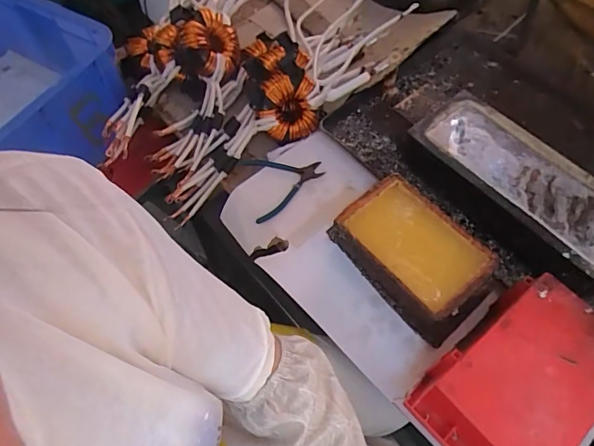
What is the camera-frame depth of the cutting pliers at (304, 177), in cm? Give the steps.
Opposite edges: (239, 163), (321, 163)
Actual span across the line of sight ≈ 13.8 cm
Apparent span = 321 - 239 = 82 px
Focal length ≈ 440 px
Depth = focal length × actual span / apparent span = 440 × 13.8 / 82 = 74.0 cm
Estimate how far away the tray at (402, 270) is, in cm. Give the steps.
Opposite edges: (355, 200), (471, 312)
Actual span across the line of sight ≈ 23.4 cm
Apparent span = √((471 - 355)² + (312 - 200)²) = 161 px
Depth = focal length × actual span / apparent span = 440 × 23.4 / 161 = 64.0 cm
